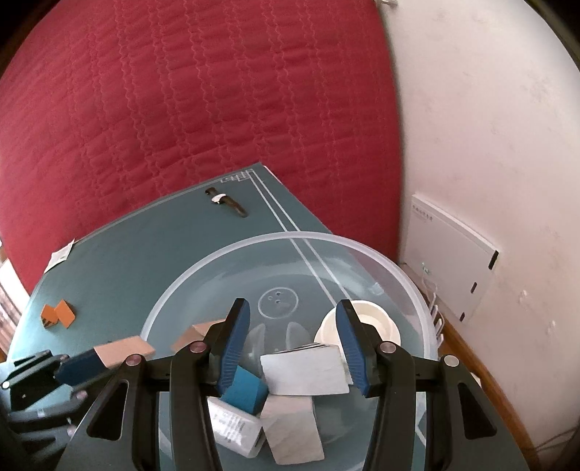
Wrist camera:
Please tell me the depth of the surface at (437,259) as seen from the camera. Its depth is about 27.4 inches.
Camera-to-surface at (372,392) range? 2.4 inches from the camera.
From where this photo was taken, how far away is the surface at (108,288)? Close to 10.3 inches.
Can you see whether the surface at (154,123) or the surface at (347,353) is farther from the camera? The surface at (154,123) is deeper.
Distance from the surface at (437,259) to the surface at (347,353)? Best guess: 31.4 inches.
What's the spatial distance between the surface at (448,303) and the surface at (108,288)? 39.0 inches
